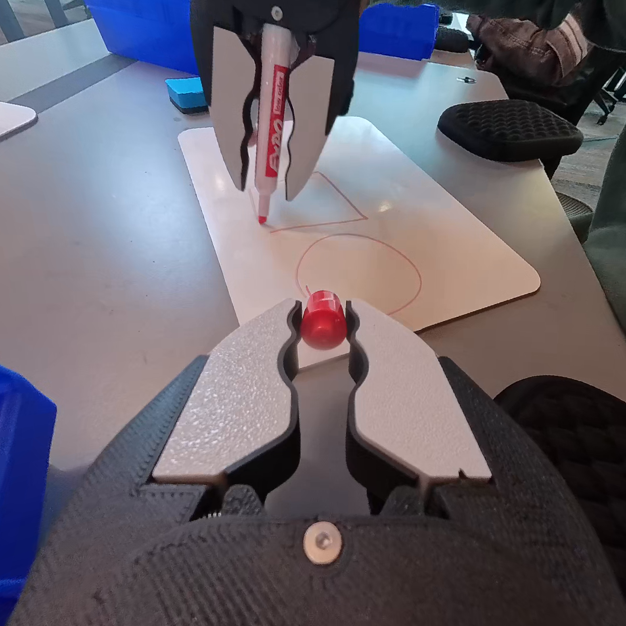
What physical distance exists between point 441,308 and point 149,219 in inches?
9.27

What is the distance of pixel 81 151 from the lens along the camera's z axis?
32.3cm

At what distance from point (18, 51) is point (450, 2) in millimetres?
586

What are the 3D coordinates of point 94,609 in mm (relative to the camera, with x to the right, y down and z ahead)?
(-29, 40, 42)

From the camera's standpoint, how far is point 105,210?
0.267m

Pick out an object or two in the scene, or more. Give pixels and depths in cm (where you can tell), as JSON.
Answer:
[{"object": "blue eraser", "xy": [185, 94], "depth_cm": 38.0}, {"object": "red dry-erase marker", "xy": [271, 116], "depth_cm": 21.5}, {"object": "black mesh chair armrest", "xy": [508, 133]}, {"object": "red circle", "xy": [358, 273], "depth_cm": 23.6}, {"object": "grey counter", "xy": [67, 240], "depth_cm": 24.2}, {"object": "red marker cap", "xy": [322, 324], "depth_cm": 12.0}]

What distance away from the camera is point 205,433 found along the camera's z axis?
0.071 m

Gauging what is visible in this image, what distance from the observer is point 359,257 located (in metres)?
0.248

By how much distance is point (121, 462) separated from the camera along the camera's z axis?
2.58 inches

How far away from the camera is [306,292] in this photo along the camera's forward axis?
0.727ft

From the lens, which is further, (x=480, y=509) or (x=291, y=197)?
(x=291, y=197)

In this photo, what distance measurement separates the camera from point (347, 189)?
1.014ft

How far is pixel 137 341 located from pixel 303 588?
0.179 m

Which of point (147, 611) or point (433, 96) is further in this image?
point (433, 96)

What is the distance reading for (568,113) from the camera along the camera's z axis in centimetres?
89.1

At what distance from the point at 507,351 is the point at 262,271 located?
6.80 inches

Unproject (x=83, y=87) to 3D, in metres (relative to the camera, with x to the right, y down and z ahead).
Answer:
(-0.286, -0.283, 0.423)

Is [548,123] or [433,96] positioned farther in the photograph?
[433,96]
